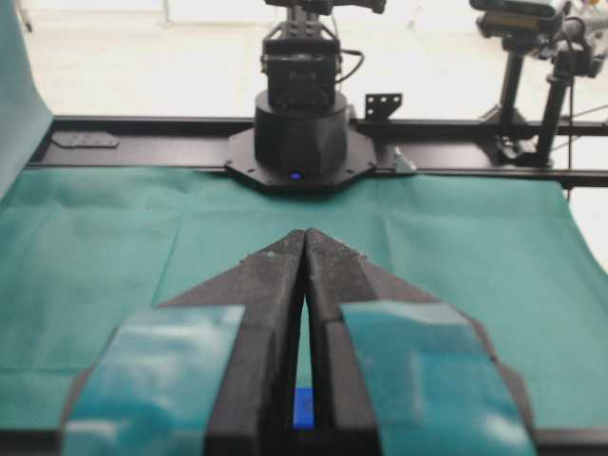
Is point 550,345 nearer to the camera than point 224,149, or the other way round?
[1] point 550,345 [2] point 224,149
[1] point 550,345
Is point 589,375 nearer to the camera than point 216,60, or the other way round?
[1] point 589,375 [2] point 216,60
[1] point 589,375
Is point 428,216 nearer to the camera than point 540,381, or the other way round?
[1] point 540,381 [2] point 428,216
[1] point 540,381
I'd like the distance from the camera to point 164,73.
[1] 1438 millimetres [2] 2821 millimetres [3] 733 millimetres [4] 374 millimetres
[2] 2821 millimetres
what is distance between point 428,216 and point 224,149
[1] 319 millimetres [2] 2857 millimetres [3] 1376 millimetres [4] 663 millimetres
[1] 319 millimetres
